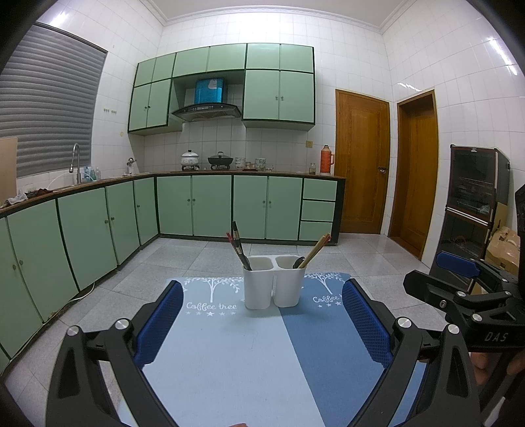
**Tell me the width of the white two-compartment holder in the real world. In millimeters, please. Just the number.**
142

